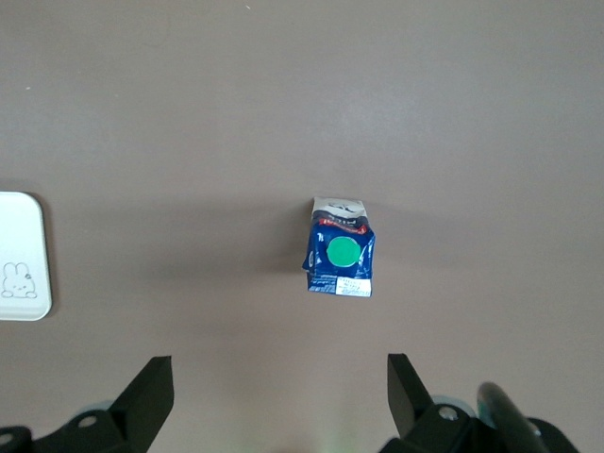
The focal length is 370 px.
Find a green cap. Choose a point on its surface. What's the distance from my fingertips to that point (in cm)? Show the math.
Where the fingertips would meet: pixel (280, 360), depth ≈ 16.4 cm
Green cap: pixel (343, 249), depth ≈ 38.8 cm
Ahead = object depth - fingertip depth = 38.8 - 16.4 = 22.4 cm
Right of the fingertips ≈ 5.2 cm
Down from the fingertips ≈ -3.7 cm
Total distance = √(ahead² + right² + down²) = √(22.4² + 5.2² + (-3.7)²) = 23.3 cm
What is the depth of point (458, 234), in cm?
58.6
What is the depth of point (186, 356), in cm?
64.0
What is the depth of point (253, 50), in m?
0.539
